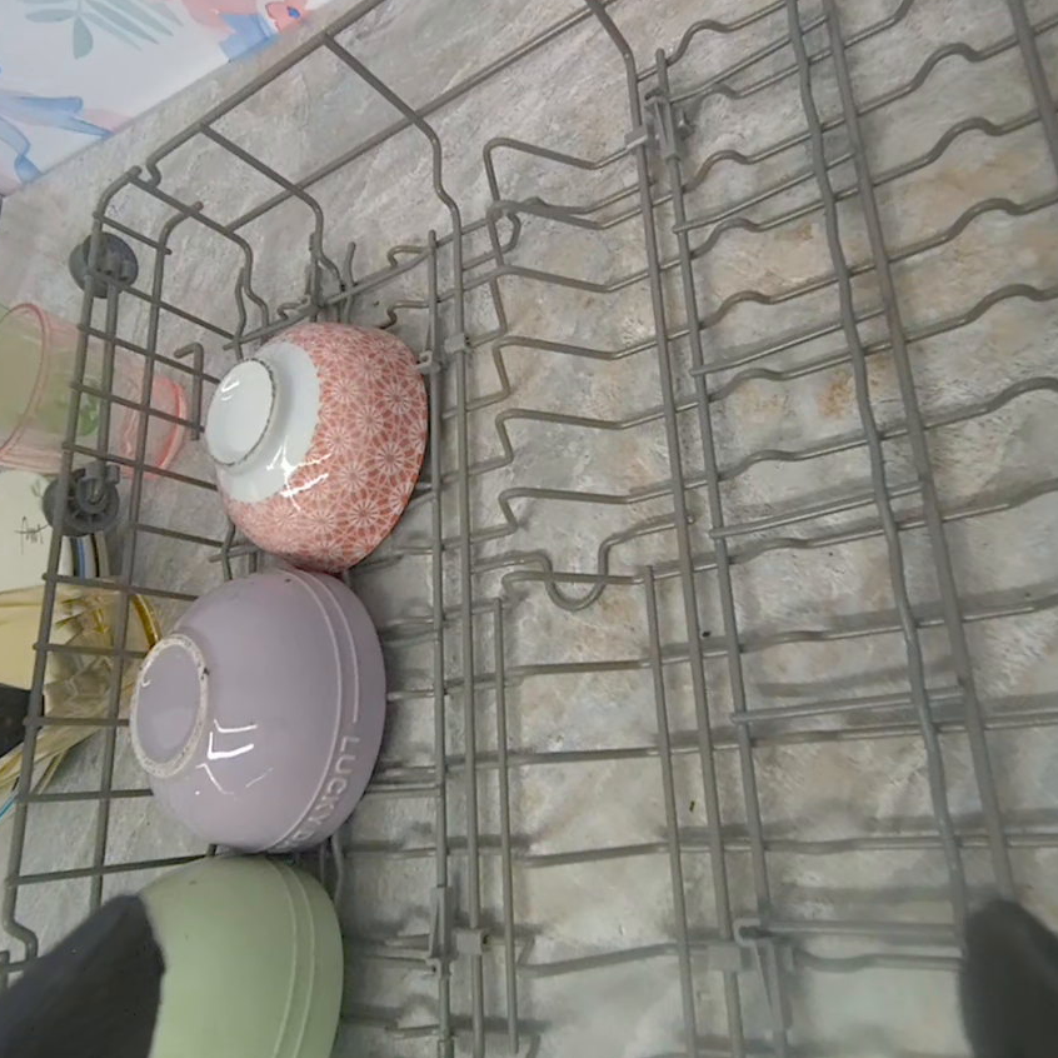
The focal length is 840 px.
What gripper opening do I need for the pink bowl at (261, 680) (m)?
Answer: 0.101 m.
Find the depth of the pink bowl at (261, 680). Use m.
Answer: 0.327 m.
